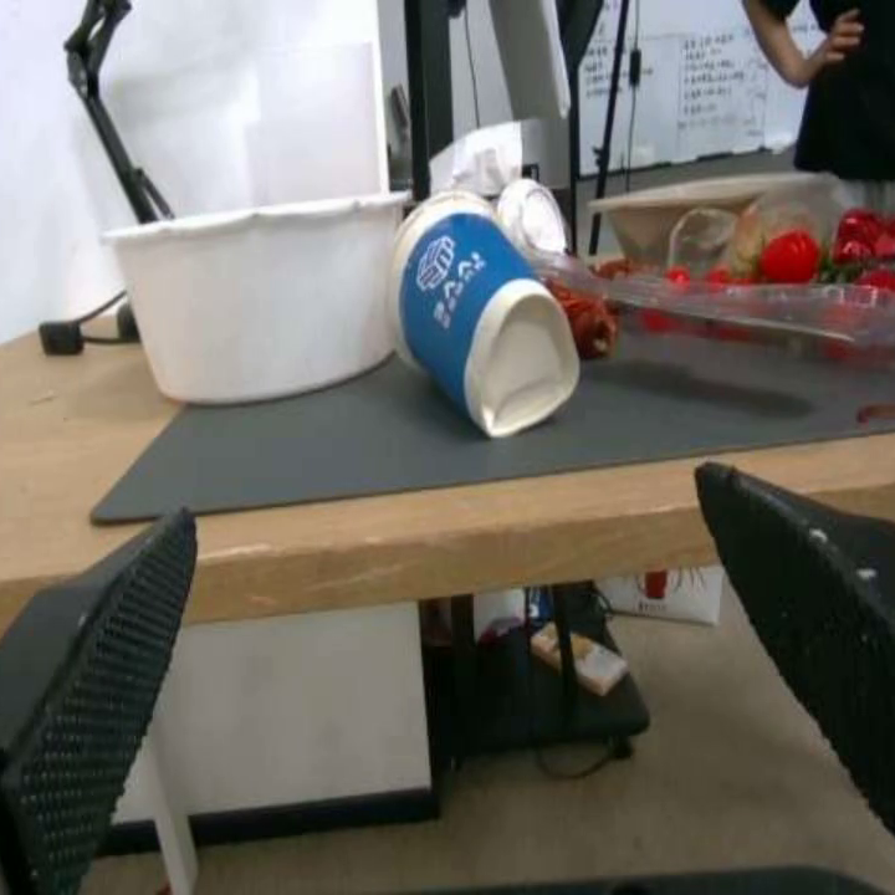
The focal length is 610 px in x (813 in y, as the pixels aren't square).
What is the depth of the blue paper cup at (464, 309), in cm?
31.0
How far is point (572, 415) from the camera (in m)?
0.306
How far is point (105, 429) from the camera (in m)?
0.384
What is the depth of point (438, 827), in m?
1.045
